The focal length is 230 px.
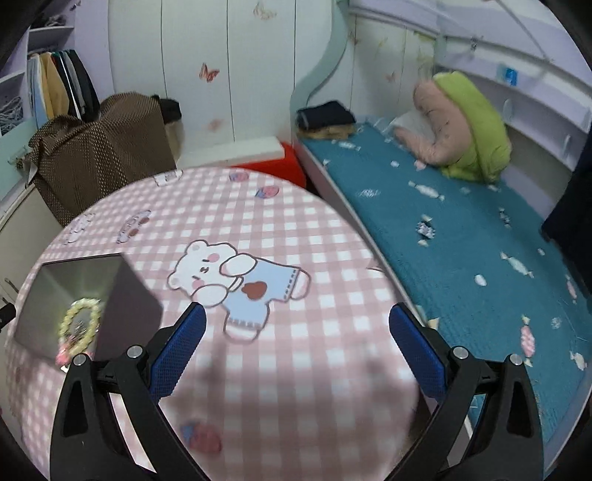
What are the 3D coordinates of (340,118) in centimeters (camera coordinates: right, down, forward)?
(25.0, -68.4, 113.3)

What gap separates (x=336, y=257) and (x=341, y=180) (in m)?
0.724

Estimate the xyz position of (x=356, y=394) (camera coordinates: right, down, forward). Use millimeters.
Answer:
(40, 102, 123)

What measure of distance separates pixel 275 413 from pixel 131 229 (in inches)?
11.16

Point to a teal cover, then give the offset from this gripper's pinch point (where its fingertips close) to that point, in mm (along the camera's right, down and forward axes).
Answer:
[444,237], offset (478, -48, 496)

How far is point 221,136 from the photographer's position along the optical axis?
4.240 feet

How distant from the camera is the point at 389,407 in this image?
0.113 m

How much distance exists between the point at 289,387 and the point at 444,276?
1.839 ft

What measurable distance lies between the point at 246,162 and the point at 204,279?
1.066 meters

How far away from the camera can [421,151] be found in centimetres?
101.3

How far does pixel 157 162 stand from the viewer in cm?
84.4

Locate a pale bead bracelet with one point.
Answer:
(80,322)

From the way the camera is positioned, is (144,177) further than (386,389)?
Yes

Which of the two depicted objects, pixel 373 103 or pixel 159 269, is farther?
pixel 373 103

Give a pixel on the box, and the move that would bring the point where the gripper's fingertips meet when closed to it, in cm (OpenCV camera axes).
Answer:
[126, 296], offset (-11.7, 0.2, -0.8)

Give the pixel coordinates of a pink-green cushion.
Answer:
(463, 122)

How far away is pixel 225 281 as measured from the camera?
196 millimetres

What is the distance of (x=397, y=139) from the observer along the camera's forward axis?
118.4cm

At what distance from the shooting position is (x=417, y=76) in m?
1.190

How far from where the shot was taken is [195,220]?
10.25 inches

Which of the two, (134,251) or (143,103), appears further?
(143,103)
